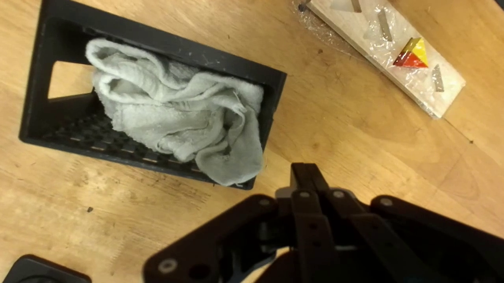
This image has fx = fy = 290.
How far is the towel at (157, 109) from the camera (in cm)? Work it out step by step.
Real span ≈ 12.2 cm
Endpoints: (95, 91), (260, 140)
Span in pixels = √((260 - 95)² + (140 - 91)²) = 172 px
Depth = focal length · real span / span in pixels = 290 · 12.2 / 172 = 20.6 cm
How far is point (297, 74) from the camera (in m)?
0.315
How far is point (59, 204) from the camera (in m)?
0.290
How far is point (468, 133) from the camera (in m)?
0.383
